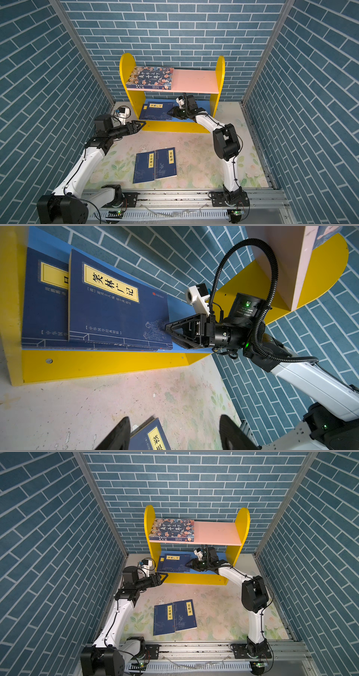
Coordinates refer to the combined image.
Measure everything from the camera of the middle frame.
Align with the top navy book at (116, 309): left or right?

Left.

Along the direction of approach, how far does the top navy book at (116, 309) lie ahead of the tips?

166 millimeters.

